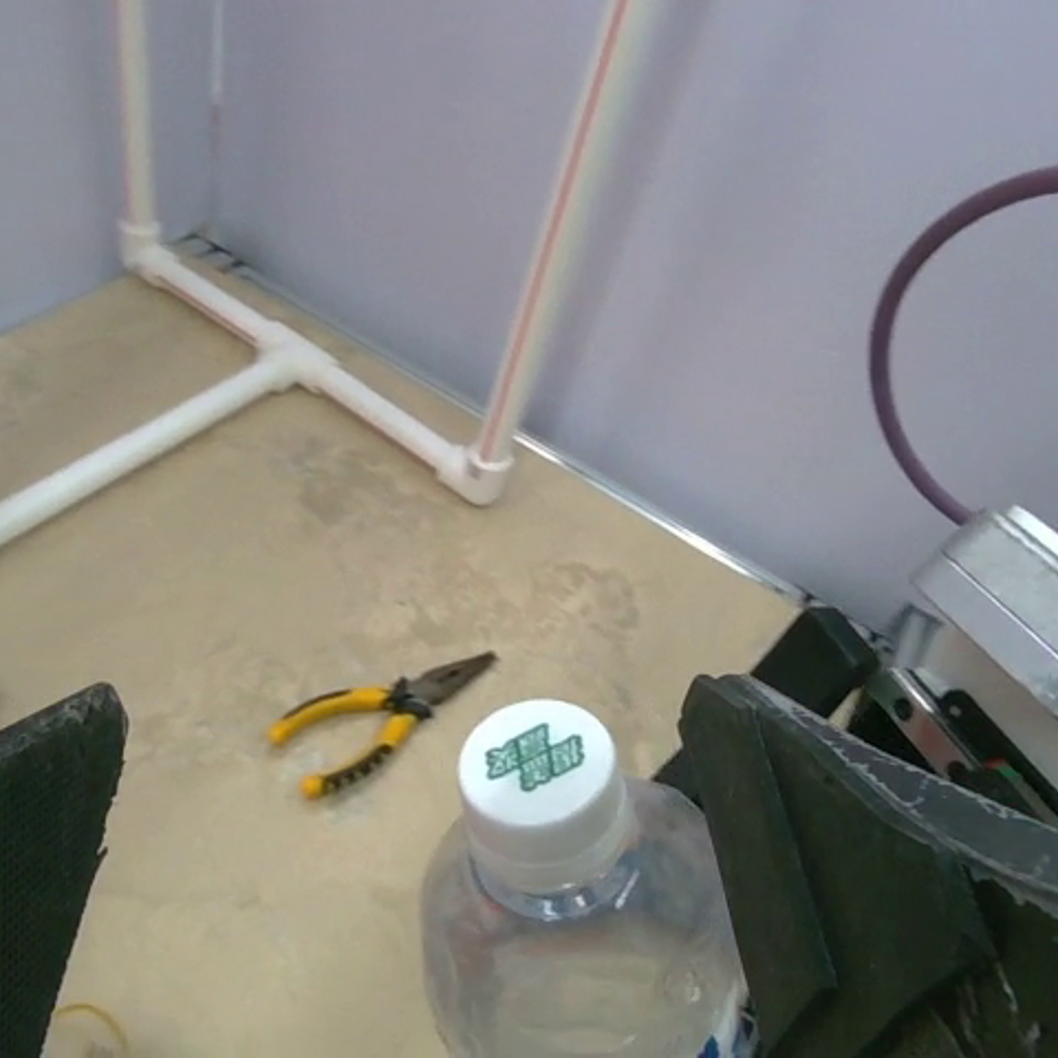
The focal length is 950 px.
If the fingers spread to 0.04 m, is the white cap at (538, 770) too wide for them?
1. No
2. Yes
1.
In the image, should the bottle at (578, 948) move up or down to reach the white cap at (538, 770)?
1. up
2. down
1.
